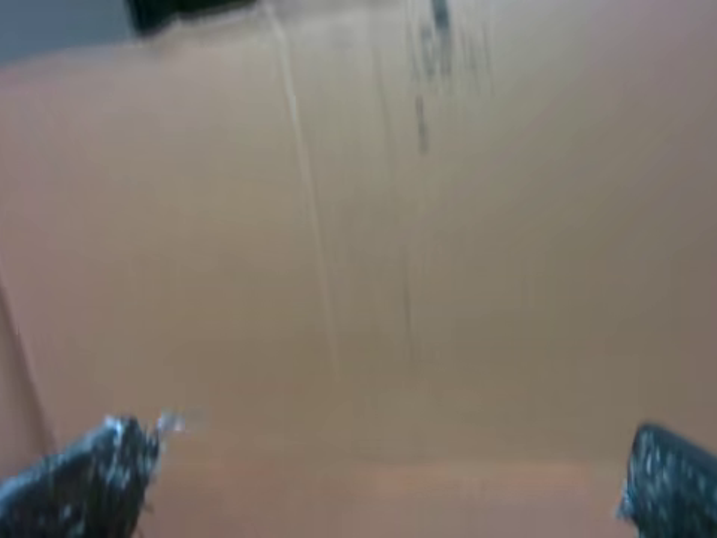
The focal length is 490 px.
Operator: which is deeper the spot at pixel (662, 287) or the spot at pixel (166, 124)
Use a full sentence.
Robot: Looking at the spot at pixel (662, 287) and the spot at pixel (166, 124), the one further back is the spot at pixel (166, 124).
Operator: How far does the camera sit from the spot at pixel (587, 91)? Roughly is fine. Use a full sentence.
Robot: Along the camera's viewing axis, the spot at pixel (587, 91) is 601 mm out.
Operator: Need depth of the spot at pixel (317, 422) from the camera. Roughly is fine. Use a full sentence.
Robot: In camera coordinates, the spot at pixel (317, 422) has a depth of 859 mm.
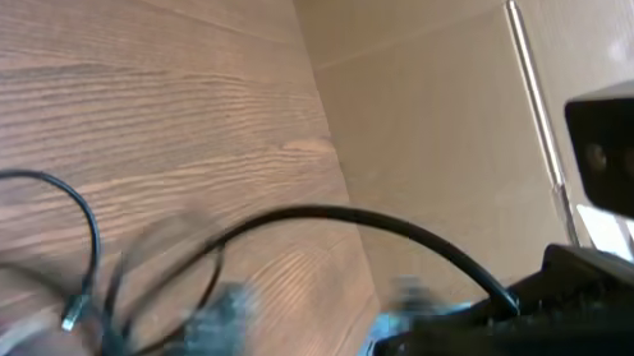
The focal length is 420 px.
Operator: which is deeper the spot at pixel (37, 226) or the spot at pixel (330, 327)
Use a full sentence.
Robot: Looking at the spot at pixel (37, 226) and the spot at pixel (330, 327), the one further back is the spot at pixel (330, 327).
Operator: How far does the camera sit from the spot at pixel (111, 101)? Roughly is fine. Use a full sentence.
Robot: Along the camera's viewing axis, the spot at pixel (111, 101) is 427 mm out.
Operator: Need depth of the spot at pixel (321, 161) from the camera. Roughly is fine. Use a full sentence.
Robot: In camera coordinates, the spot at pixel (321, 161) has a depth of 876 mm.
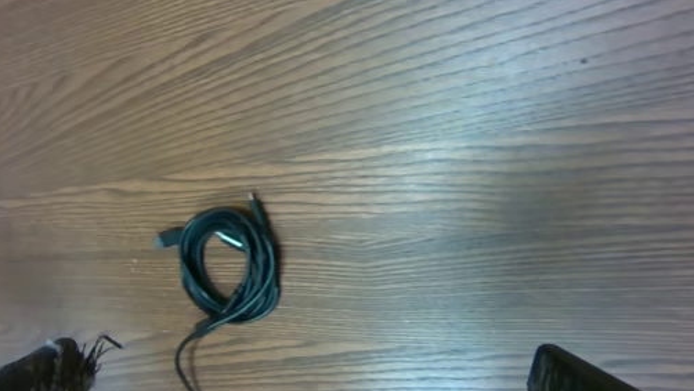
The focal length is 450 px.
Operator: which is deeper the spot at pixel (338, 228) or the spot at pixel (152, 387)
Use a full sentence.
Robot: Looking at the spot at pixel (338, 228) and the spot at pixel (152, 387), the one further back is the spot at pixel (152, 387).
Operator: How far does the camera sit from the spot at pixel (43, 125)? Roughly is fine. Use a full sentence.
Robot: Along the camera's viewing axis, the spot at pixel (43, 125) is 470 mm out.
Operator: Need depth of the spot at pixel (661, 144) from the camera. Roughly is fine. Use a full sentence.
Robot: In camera coordinates, the spot at pixel (661, 144) has a depth of 292 mm.
